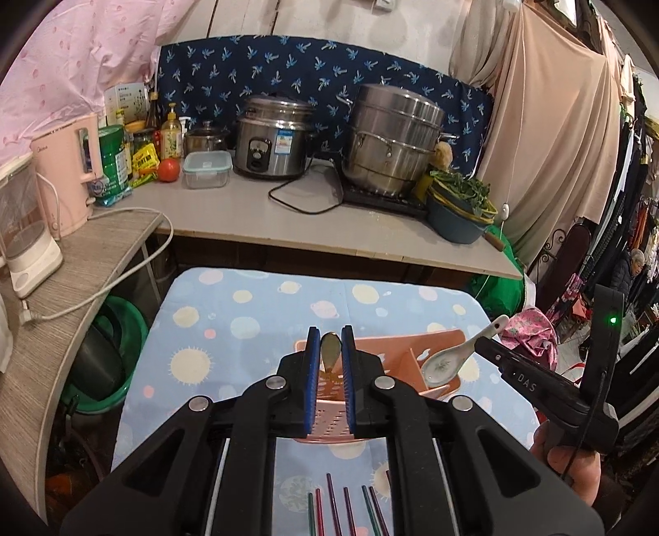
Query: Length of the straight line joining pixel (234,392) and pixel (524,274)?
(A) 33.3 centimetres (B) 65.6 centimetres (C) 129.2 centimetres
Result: C
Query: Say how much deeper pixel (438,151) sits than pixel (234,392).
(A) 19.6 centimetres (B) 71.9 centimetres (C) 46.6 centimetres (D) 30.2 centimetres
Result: C
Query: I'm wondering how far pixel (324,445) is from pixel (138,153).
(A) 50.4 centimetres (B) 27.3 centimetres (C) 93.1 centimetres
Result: C
